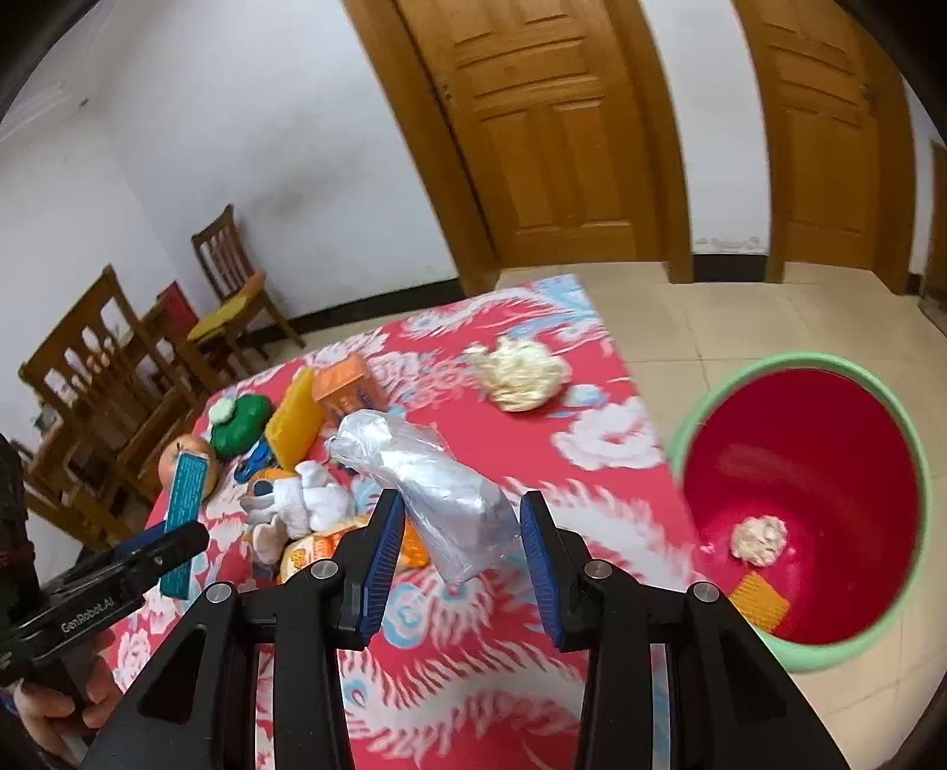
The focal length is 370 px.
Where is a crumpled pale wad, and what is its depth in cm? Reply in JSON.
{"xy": [521, 374], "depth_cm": 23.6}
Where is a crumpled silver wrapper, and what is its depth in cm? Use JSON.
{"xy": [427, 474], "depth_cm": 11.2}
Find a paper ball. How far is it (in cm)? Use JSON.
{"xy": [759, 539], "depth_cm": 30.3}
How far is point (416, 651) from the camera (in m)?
0.158
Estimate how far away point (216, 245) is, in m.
1.484
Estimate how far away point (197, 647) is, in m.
0.046
